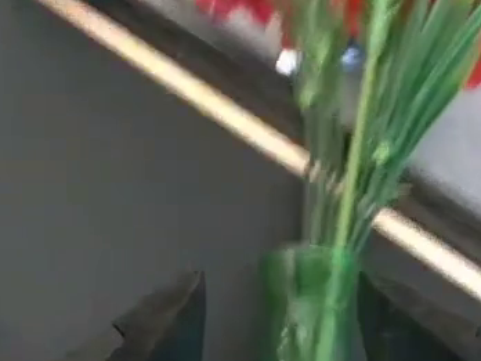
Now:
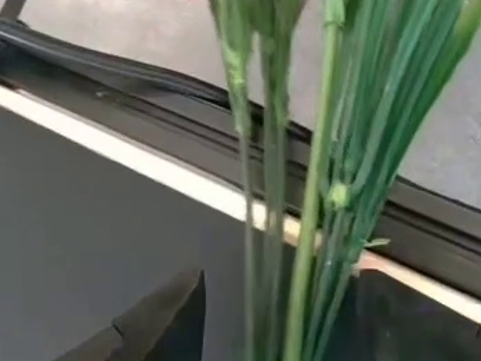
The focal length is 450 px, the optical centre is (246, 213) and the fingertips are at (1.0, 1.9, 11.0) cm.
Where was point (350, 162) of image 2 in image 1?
[392, 131]
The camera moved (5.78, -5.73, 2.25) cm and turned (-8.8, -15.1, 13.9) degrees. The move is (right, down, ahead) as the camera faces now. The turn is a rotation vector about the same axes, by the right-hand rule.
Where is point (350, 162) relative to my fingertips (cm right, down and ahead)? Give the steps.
In image 1: (392, 131)
Lens distortion: small
With the camera's turn undone = (392, 131) rotated by (8.8, 15.1, -13.9) degrees = (511, -15)
Disparity in y = -15 − 162 = -177 px
Pixels from centre = -15 − 213 = -228 px
Depth = (focal length × move down − pixels from centre × move ahead) / disparity = (450 × (-5.73) − (-228) × 2.25) / (-177) = (-2578.5 − (-513)) / (-177) = -2065.5 / (-177) = 11.7 cm
Right of the camera = (x − centre x) × depth / focal length = (350 − 246) × 11.7 / 450 = 2.7 cm
Down from the camera = (y − centre y) × depth / focal length = (162 − 213) × 11.7 / 450 = -1.3 cm
From the fingertips = (right, down, depth) − fingertips = (2.7, -1.3, 11.7) − (1.0, 1.9, 11.0) = (1.7, -3.2, 0.7) cm
Between the fingers? no
